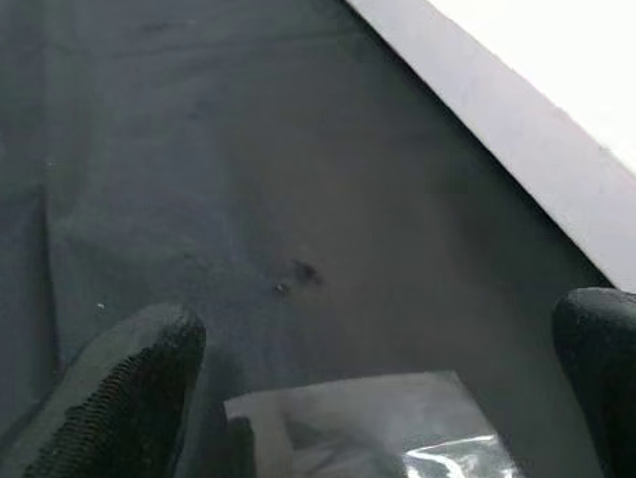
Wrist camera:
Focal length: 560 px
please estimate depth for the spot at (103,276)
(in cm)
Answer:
13.6 centimetres
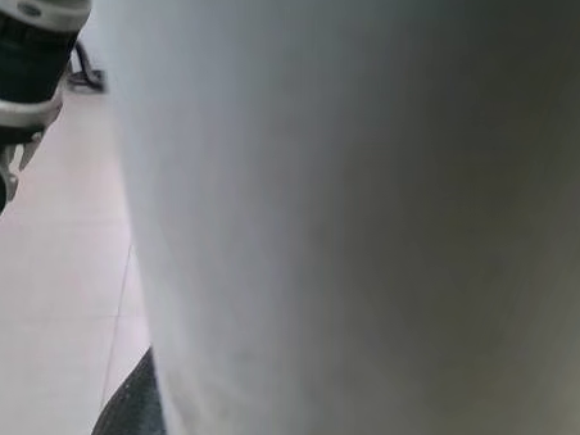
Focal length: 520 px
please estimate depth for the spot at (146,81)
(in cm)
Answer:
5.2 centimetres
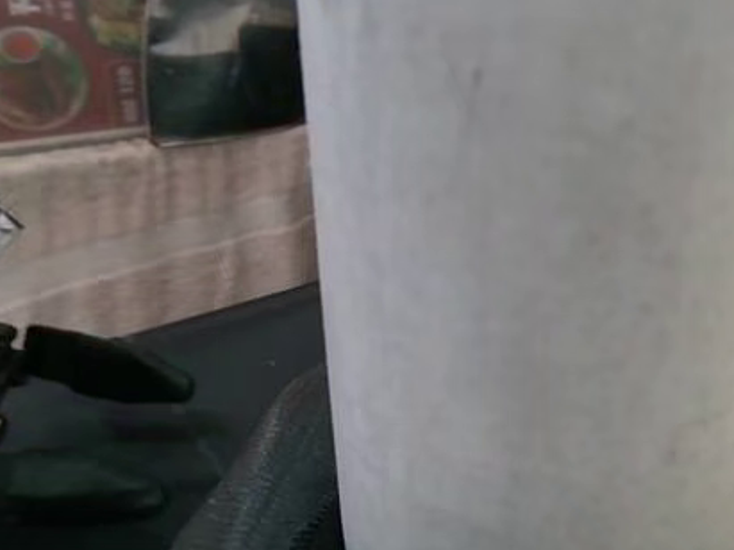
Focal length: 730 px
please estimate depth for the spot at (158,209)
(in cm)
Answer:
66.7 centimetres
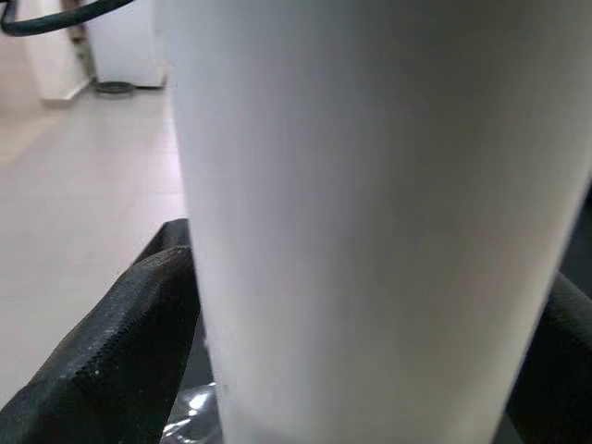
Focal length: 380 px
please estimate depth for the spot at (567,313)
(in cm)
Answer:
6.3 centimetres
